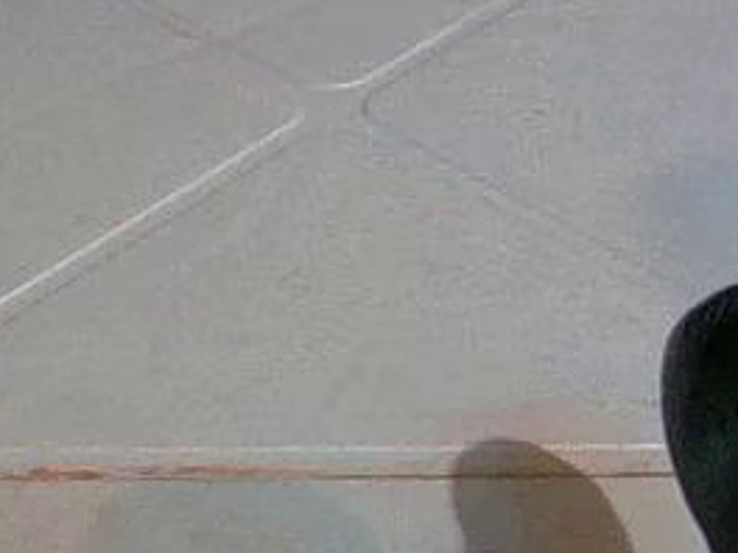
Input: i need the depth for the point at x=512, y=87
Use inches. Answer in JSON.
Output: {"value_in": 9.1}
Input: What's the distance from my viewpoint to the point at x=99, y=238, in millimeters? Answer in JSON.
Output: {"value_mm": 192}
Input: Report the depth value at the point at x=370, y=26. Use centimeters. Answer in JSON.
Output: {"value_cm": 25.7}
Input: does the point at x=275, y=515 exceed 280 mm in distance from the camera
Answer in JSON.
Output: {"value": false}
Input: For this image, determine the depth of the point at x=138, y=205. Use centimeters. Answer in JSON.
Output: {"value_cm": 20.1}
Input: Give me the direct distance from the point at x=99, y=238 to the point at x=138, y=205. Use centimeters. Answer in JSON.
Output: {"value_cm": 1.2}
